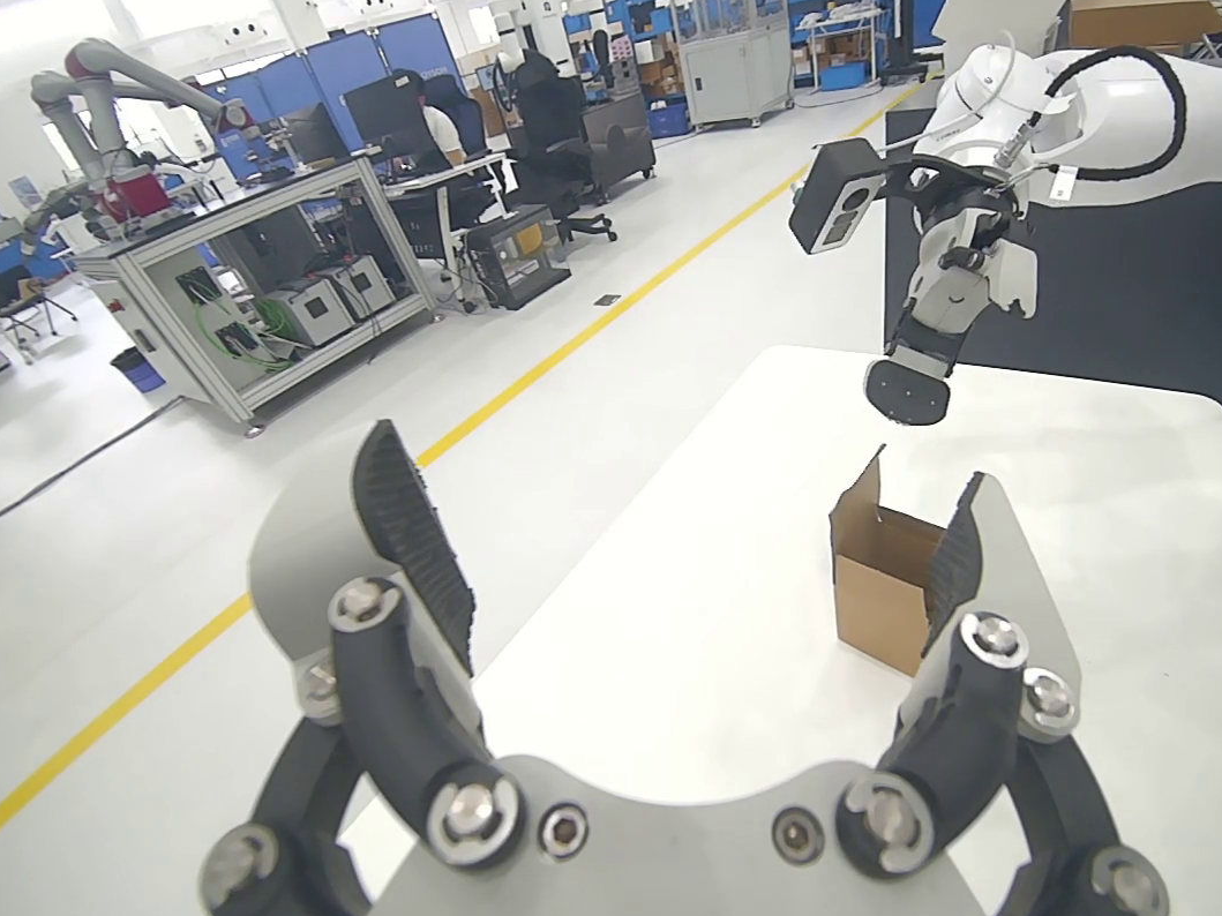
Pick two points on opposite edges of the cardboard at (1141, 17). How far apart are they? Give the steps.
True size ≈ 23.8 cm
Edges: (1069, 17), (1221, 17)
Size in pixels = 1221 - 1069 = 152 px
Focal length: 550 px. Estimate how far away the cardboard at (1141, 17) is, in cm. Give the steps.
Distance = focal length * true size / size in pixels = 550 * 23.8 / 152 = 86.1 cm
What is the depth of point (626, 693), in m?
0.50
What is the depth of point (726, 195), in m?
3.95
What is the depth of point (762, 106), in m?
5.53
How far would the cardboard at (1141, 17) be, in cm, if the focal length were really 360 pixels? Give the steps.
Distance = focal length * true size / size in pixels = 360 * 23.8 / 152 = 56.4 cm
